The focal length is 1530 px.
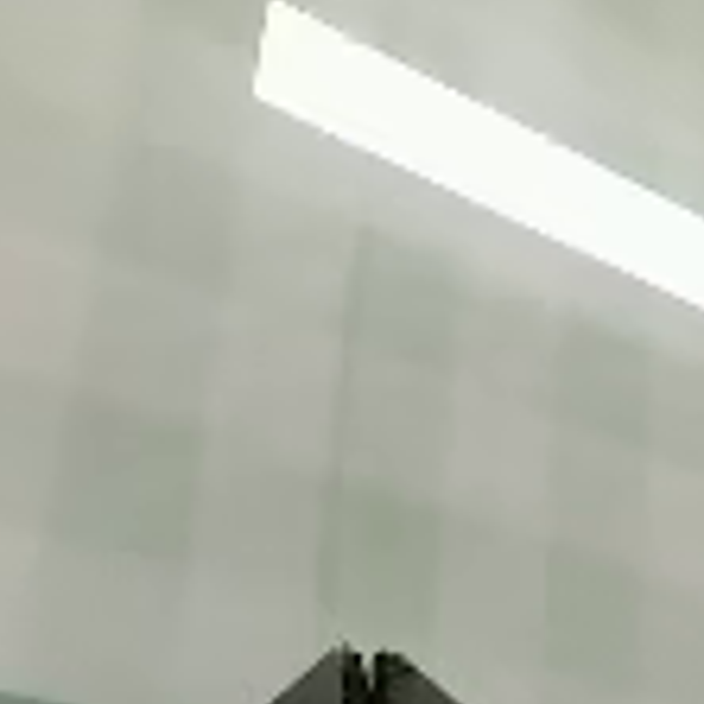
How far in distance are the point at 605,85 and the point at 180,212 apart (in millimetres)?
182

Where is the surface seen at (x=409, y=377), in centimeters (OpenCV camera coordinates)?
(1.7, 0.7, 44.2)

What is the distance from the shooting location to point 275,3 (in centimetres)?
45.9

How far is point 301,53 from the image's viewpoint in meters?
0.458

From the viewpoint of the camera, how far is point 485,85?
0.497m

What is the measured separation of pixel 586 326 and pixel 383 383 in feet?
0.280

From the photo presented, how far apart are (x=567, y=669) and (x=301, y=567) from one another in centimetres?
9.3

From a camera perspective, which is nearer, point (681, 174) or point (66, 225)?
point (66, 225)

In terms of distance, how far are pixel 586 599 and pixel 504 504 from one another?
0.129 ft

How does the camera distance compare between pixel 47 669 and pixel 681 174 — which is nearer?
pixel 47 669

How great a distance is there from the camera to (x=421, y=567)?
423 millimetres

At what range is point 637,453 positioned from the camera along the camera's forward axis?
0.483 meters

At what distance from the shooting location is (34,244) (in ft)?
1.281

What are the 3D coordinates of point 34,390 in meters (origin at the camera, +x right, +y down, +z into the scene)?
(-0.078, 0.009, 0.377)

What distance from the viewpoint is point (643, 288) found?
0.508 m

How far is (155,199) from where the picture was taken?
1.359ft

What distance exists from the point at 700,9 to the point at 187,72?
0.749ft

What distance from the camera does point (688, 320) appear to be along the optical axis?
51.6cm

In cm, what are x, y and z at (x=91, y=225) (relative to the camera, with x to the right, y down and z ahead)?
(-6.7, -3.3, 40.1)

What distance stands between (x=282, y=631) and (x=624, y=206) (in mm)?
205
